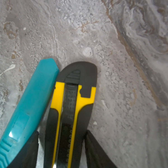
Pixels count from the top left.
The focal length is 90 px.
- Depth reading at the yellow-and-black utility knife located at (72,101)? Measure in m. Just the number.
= 0.085
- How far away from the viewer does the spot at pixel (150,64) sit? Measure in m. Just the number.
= 0.116
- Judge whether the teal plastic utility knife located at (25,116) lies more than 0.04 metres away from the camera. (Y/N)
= Y
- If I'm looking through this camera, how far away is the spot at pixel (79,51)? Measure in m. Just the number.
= 0.105
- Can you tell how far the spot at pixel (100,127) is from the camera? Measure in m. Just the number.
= 0.105
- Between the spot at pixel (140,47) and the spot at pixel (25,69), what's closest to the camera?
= spot at pixel (25,69)
